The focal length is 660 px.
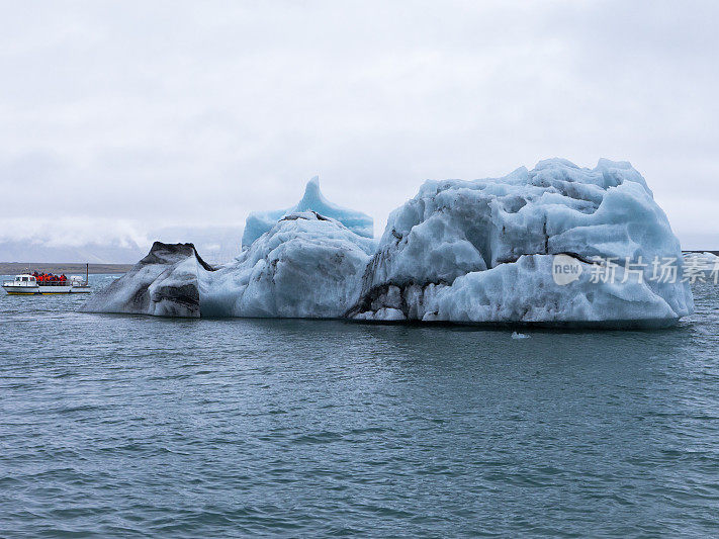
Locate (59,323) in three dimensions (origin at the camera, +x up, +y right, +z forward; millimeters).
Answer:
(-3051, -17080, 38022)

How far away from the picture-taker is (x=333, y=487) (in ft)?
33.1

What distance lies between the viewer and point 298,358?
74.7 ft

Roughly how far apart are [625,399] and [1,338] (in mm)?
27237

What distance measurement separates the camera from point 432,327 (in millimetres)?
31876

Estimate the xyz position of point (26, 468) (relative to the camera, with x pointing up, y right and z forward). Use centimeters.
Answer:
(-332, -555, 1116)

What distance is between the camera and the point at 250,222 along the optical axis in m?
54.2

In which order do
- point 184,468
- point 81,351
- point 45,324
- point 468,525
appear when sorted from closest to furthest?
1. point 468,525
2. point 184,468
3. point 81,351
4. point 45,324

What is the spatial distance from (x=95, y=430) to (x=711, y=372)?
16.4 metres

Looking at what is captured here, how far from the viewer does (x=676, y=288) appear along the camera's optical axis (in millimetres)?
29235

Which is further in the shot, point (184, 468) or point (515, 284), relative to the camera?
point (515, 284)

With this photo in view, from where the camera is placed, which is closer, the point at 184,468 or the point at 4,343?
the point at 184,468

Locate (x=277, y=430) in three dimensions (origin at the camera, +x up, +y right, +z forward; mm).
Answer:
(-3256, -1657, 13448)

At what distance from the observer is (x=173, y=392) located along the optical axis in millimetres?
17346

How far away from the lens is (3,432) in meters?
13.5

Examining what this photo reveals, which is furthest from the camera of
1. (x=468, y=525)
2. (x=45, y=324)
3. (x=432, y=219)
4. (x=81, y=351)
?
(x=45, y=324)

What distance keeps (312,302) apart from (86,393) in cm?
2109

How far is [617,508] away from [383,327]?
2365cm

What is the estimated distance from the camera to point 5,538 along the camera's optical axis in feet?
27.7

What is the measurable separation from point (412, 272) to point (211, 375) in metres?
15.0

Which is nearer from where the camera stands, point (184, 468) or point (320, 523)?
point (320, 523)

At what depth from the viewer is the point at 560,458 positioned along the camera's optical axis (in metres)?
11.3

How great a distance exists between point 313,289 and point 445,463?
26999mm
